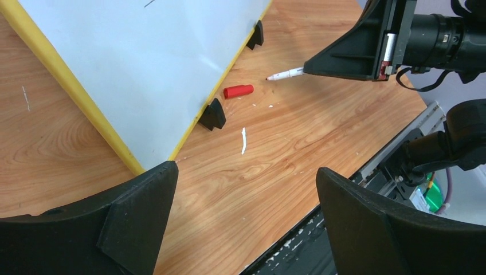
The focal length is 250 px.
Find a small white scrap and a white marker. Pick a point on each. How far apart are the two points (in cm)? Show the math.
Small white scrap: at (243, 131), depth ≈ 28.8 cm
White marker: at (296, 71), depth ≈ 31.3 cm
Difference across the image ≈ 10.1 cm
Depth difference = 31.3 − 28.8 = 2.5 cm
Straight-line distance = √(difference across the image² + depth difference²) = √(10.1² + 2.5²) = 10.4 cm
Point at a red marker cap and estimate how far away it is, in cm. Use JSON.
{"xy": [236, 91], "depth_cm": 29.6}
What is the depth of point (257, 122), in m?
0.30
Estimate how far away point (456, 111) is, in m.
0.38
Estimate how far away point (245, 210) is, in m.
0.25
